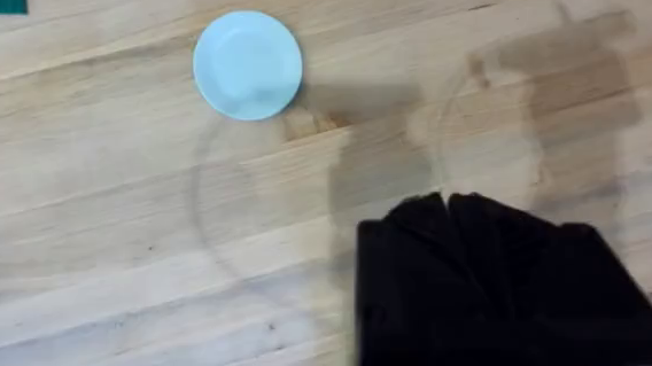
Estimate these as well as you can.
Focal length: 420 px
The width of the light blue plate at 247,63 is 4.6 inches.
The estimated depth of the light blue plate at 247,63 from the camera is 17.7 inches.
